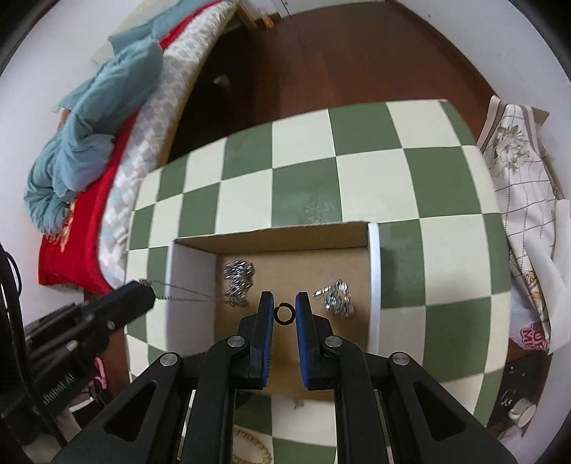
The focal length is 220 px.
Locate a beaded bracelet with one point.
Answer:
(249, 447)

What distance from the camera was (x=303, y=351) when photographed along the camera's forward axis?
79 millimetres

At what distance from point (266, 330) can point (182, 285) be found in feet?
0.48

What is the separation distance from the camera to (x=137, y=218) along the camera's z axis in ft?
1.14

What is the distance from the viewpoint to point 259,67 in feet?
3.26

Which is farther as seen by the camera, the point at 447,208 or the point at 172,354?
the point at 447,208

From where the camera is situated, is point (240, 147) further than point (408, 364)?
Yes

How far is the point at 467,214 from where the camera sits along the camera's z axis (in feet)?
0.52

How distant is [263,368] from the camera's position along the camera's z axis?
2.69 inches

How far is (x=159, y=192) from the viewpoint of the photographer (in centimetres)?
33.4

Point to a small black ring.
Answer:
(285,313)

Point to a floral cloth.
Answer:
[517, 171]

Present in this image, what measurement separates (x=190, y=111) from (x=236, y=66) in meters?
0.44

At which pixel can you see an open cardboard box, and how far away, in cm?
[271,233], 16.2 cm

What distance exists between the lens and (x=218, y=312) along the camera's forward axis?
23.7cm

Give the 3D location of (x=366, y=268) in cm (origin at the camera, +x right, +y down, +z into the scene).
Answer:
(7.4, 2.4, 18.9)

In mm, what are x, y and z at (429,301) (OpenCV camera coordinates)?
(130, 53, 161)

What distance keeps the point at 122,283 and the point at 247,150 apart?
14.51 inches

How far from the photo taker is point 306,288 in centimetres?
20.6

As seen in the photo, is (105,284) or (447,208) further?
(105,284)

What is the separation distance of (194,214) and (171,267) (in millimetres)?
117
